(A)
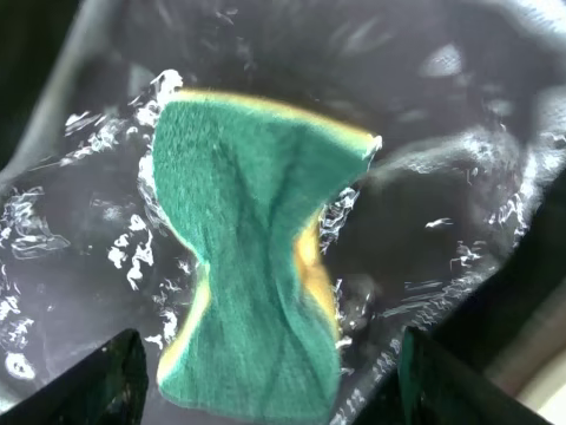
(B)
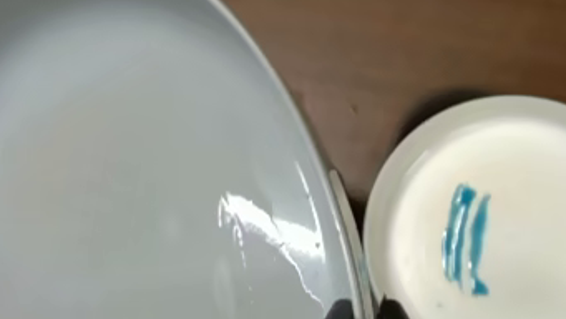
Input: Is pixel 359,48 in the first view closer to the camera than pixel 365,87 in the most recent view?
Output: Yes
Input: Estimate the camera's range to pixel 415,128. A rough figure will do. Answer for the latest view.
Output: 36 cm
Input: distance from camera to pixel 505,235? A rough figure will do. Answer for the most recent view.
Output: 33 cm
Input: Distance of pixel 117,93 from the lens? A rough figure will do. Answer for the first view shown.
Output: 13 cm
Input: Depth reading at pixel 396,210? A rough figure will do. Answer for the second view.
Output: 35 cm
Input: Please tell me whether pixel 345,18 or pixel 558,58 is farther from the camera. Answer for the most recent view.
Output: Pixel 345,18
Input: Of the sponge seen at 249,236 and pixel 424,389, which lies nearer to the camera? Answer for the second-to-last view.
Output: Pixel 424,389
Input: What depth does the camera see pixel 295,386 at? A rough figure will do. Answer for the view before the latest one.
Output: 14 cm
